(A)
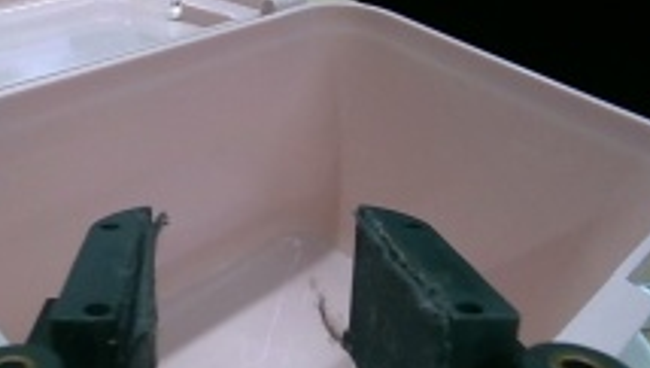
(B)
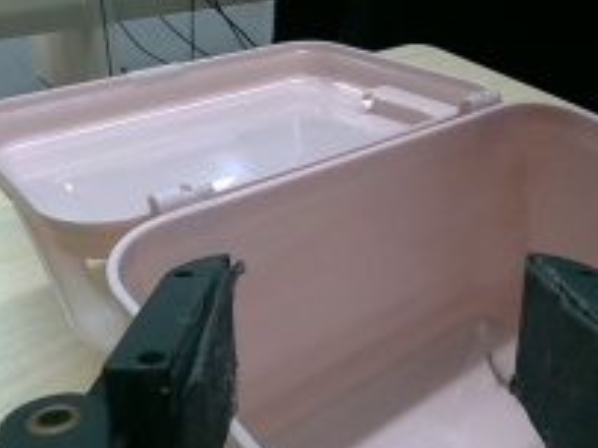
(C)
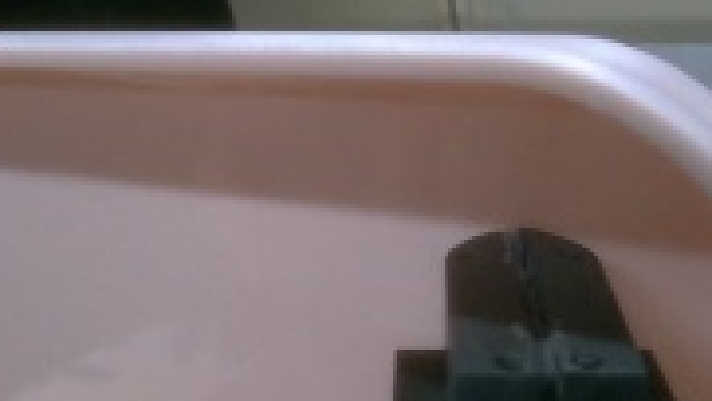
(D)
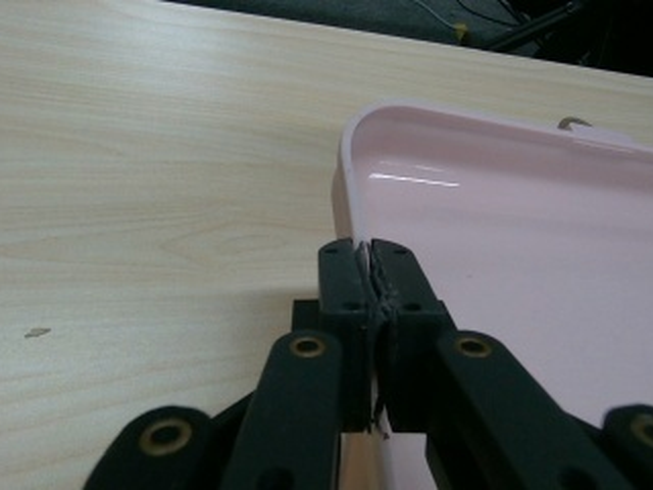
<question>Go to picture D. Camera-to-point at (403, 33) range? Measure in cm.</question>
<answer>133.5cm</answer>
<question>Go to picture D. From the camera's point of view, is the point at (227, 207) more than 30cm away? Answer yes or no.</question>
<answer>no</answer>
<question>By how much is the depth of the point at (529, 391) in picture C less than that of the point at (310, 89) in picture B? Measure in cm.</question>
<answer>30.9cm</answer>
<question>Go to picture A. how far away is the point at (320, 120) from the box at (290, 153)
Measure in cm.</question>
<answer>2.1cm</answer>
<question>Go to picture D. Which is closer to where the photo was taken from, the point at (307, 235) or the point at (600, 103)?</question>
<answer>the point at (307, 235)</answer>
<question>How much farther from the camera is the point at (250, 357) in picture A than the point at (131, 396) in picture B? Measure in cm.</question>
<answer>21.7cm</answer>
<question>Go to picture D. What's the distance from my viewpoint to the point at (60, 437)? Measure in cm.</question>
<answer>17.0cm</answer>
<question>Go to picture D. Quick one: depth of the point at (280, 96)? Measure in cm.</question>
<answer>27.2cm</answer>
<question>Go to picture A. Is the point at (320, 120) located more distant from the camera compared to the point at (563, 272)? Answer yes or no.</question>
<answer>yes</answer>
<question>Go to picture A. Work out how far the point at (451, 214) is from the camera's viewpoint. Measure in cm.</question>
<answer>30.3cm</answer>
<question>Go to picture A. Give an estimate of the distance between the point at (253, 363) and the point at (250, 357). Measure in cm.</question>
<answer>0.3cm</answer>
